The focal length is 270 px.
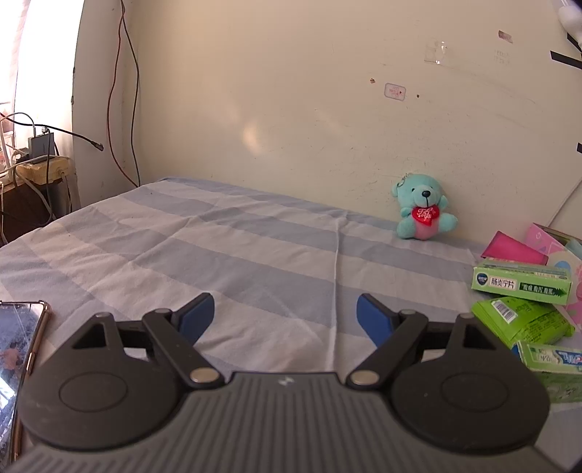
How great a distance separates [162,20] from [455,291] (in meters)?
0.70

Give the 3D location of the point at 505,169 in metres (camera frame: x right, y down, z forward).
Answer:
(0.388, -0.115, 0.348)

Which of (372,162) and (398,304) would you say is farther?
(372,162)

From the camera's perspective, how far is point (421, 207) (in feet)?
1.18

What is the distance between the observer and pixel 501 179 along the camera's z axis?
0.36 metres

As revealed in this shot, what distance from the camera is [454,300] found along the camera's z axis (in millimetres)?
235

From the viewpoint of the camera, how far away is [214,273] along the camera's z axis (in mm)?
244

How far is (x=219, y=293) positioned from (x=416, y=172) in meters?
0.36

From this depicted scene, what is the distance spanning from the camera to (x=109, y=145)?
0.50 m

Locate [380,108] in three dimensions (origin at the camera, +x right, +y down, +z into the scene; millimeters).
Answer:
(154, -202, 383)

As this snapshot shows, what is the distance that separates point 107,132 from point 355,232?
55.6 centimetres

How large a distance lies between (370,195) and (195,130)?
35.3 cm

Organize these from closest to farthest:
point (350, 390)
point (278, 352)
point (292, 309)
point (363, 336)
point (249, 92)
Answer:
point (350, 390)
point (278, 352)
point (363, 336)
point (292, 309)
point (249, 92)

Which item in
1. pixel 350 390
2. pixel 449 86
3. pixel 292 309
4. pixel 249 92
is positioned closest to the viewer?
pixel 350 390

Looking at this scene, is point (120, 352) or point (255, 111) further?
point (255, 111)

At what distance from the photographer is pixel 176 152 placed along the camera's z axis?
51.6 centimetres

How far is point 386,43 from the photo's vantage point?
33.3 centimetres

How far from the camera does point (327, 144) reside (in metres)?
0.43

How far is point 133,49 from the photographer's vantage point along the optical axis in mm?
436

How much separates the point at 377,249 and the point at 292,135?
0.24 meters

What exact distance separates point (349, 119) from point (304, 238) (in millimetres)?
221

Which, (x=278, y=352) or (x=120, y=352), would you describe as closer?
(x=120, y=352)

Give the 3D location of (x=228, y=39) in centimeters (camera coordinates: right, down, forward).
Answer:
(-10.2, -35.5, 39.6)
